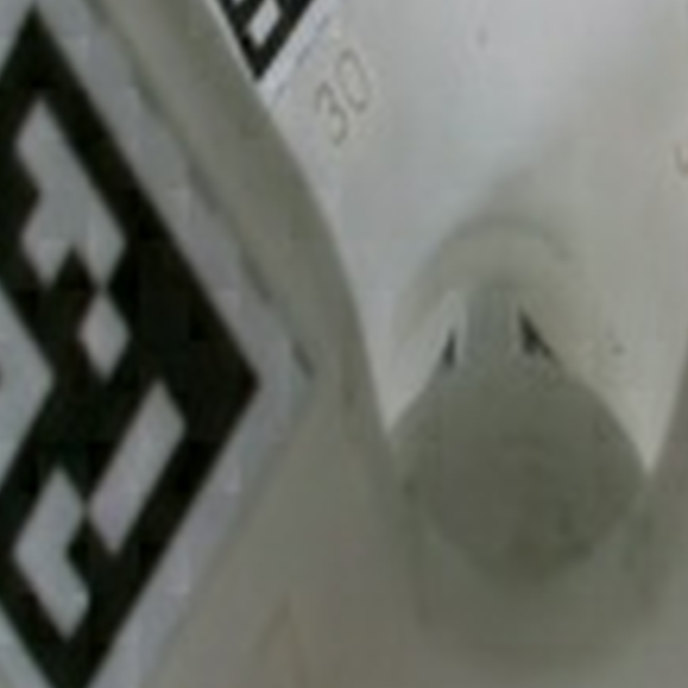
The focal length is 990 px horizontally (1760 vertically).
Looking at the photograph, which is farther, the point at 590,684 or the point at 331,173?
the point at 331,173

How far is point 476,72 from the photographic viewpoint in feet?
0.555

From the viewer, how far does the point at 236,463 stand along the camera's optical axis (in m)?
0.063

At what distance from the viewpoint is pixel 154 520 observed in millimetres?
64

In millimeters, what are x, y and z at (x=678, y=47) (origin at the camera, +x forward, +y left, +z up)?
(164, -56, 28)

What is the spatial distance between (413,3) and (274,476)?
11.3cm

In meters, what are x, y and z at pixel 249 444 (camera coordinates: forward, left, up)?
(0.063, 0.006, -0.004)

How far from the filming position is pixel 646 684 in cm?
6.5

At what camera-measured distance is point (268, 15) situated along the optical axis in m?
0.173

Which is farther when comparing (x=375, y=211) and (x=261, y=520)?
(x=375, y=211)

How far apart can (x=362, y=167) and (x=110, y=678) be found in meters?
0.113

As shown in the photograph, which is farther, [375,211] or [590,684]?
[375,211]

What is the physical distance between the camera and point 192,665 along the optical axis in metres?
0.066

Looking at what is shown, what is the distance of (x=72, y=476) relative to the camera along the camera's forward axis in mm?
64

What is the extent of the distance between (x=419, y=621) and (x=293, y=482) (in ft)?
0.033

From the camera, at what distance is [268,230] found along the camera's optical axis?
0.201 ft

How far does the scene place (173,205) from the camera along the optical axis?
0.199ft

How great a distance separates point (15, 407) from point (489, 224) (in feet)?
0.389

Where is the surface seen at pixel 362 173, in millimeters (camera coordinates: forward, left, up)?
(174, -3, 17)
